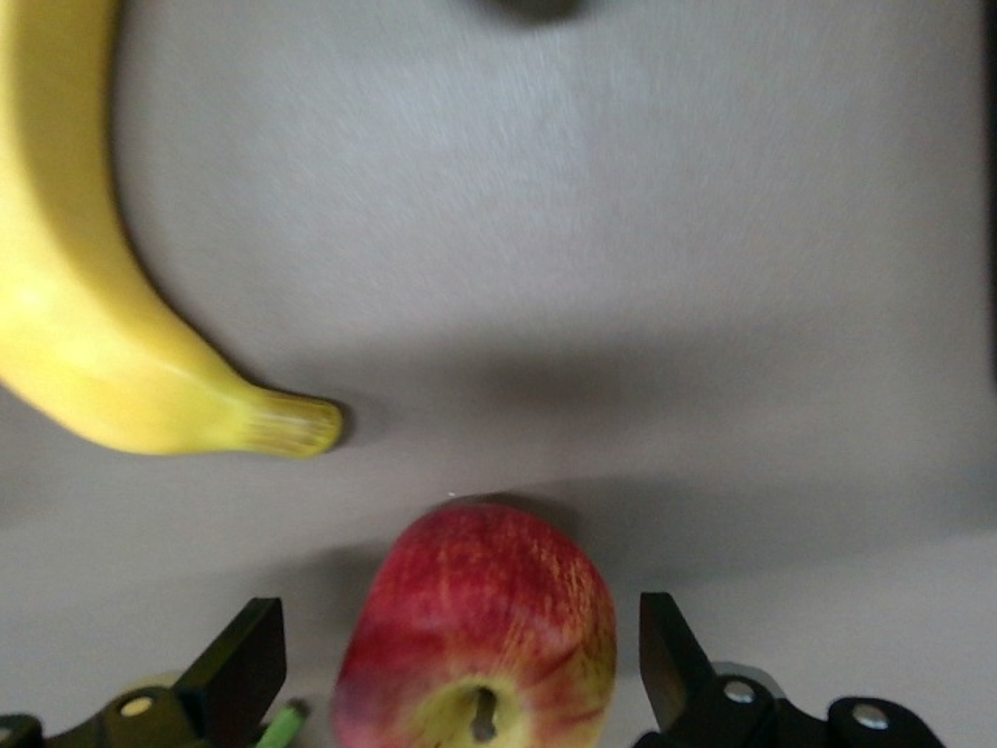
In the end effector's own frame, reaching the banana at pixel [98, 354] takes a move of 9 centimeters to the left, 7 centimeters up and 1 centimeter back.
